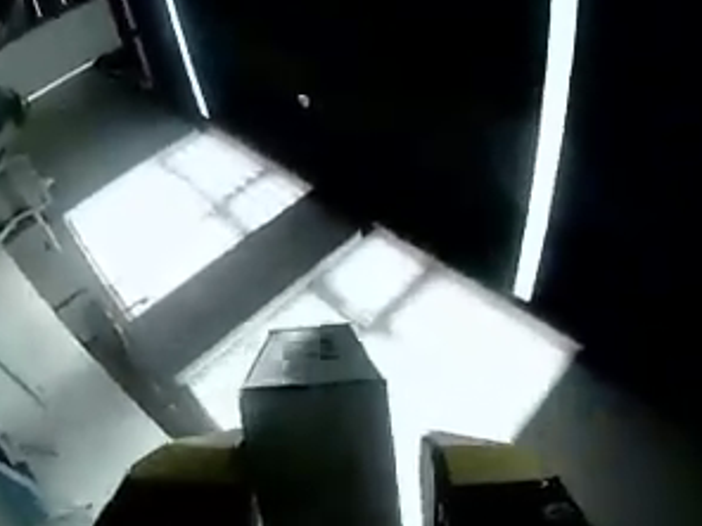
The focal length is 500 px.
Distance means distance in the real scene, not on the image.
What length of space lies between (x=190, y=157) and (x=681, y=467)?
4708mm

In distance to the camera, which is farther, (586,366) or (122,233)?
(122,233)

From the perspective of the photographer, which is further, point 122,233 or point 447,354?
point 122,233

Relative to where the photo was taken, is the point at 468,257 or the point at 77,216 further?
the point at 77,216

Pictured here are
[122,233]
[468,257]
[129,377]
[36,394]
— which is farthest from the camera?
[122,233]

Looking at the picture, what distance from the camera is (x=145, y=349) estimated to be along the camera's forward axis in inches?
122.64

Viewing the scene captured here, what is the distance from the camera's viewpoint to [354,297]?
3250 millimetres

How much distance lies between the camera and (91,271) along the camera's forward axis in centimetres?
366.9

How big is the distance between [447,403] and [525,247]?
92.9cm

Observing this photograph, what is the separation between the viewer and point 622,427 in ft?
7.355

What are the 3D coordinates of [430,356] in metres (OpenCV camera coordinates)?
(0.454, 0.544, 2.841)

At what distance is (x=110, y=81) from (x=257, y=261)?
3.661 meters

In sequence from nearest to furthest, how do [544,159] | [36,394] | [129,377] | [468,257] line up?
[36,394] → [544,159] → [129,377] → [468,257]

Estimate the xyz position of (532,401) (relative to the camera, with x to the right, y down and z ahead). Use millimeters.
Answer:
(959, 758, 2494)

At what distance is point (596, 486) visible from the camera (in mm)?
2060

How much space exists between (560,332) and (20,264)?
358.9 cm

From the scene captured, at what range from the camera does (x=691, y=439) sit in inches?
81.23

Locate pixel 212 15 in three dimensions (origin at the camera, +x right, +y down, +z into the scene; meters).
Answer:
(-1.186, -2.066, 3.754)

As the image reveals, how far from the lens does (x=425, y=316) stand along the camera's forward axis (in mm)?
3042

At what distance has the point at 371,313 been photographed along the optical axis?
3133 millimetres

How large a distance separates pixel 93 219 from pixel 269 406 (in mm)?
4760

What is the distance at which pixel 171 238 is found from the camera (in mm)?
3904

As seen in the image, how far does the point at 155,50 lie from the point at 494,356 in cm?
477.4
